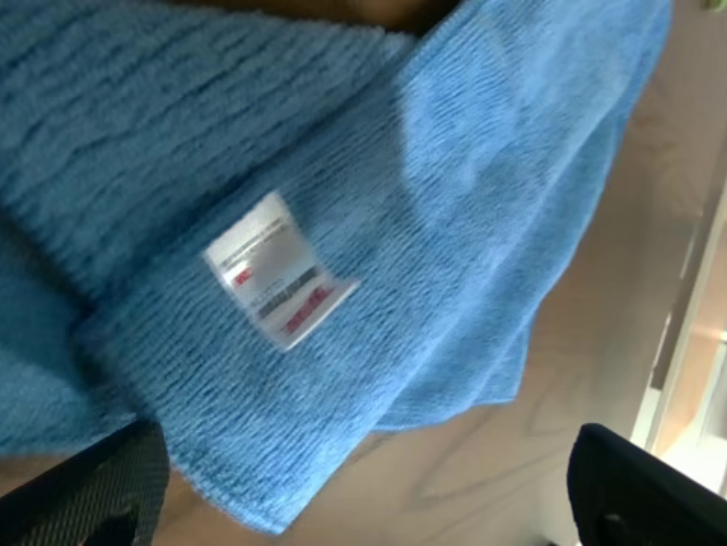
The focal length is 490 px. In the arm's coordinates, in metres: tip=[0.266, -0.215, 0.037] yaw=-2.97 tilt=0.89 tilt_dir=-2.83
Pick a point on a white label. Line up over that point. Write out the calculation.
White label: at (288, 293)
Spot straight below the gripper: (266, 395)
Offset right in the picture ≈ 0.010 m
Offset up in the picture ≈ 0.022 m
Picture right, in the arm's axes = (cos(yaw), sin(yaw)) = (cos(-2.97), sin(-2.97)) = (-0.985, -0.171)
Picture up, in the arm's axes = (-sin(yaw), cos(yaw)) = (0.171, -0.985)
Move = offset right * picture right + offset up * picture up = 0.010 * (-0.985, -0.171) + 0.022 * (0.171, -0.985) = (-0.006, -0.023) m
Goal = tip + move = (0.266, -0.215) + (-0.006, -0.023) = (0.260, -0.238) m
Length of the move = sqrt((-0.006)^2 + (-0.023)^2) = 0.024 m
Lined up before the move (within 0.02 m)? 0.024 >= 0.02, so no
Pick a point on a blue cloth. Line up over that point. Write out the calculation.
Blue cloth: at (96, 123)
Spot straight below the gripper: (266, 395)
Offset right in the picture ≈ -0.023 m
Offset up in the picture ≈ 0.059 m
Picture right, in the arm's axes = (cos(yaw), sin(yaw)) = (cos(-2.97), sin(-2.97)) = (-0.985, -0.171)
Picture up, in the arm's axes = (-sin(yaw), cos(yaw)) = (0.171, -0.985)
Move = offset right * picture right + offset up * picture up = -0.023 * (-0.985, -0.171) + 0.059 * (0.171, -0.985) = (0.033, -0.054) m
Goal = tip + move = (0.266, -0.215) + (0.033, -0.054) = (0.299, -0.269) m
Length of the move = sqrt(0.033^2 + (-0.054)^2) = 0.063 m
Lined up before the move (within 0.02 m)? 0.063 >= 0.02, so no
